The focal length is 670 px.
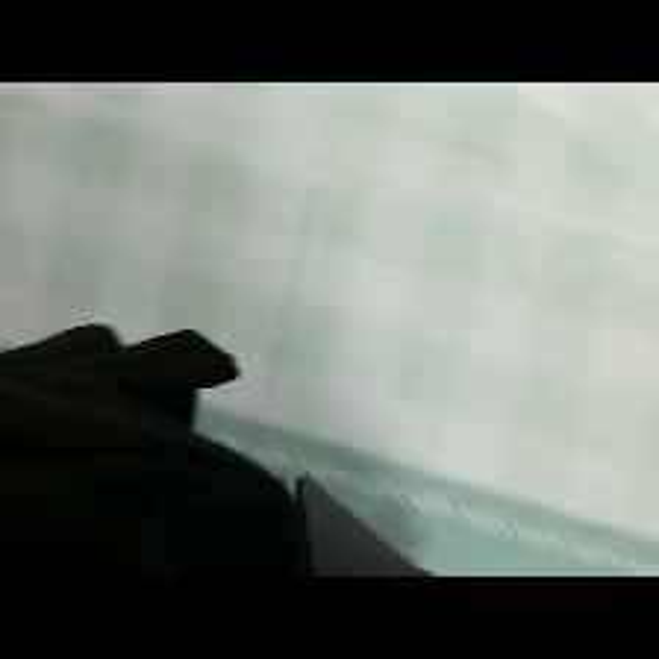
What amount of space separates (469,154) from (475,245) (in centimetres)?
6.5

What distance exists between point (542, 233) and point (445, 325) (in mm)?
93

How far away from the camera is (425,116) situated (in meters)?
0.480

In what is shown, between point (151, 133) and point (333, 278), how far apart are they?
0.167 metres

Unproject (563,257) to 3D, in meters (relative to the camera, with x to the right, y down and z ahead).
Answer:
(0.193, -0.076, 0.470)

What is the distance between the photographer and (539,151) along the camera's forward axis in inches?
18.66

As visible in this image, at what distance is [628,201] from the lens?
1.539ft

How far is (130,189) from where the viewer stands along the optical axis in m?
0.481

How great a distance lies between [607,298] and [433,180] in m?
0.145

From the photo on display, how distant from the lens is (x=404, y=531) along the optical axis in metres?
0.457

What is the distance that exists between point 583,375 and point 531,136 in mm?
171

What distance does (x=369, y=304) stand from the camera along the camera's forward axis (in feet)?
1.550

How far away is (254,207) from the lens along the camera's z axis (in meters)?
0.479

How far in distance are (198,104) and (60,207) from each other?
123 mm

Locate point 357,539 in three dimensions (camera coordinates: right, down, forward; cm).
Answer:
(1.6, 4.0, 15.5)

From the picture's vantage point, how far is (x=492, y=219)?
18.64 inches

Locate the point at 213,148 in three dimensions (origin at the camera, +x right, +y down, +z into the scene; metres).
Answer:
(-0.052, -0.156, 0.483)

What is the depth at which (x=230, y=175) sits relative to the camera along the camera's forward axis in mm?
481

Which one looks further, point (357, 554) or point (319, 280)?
point (319, 280)

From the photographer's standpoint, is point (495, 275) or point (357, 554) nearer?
point (357, 554)

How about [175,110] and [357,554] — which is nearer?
[357,554]
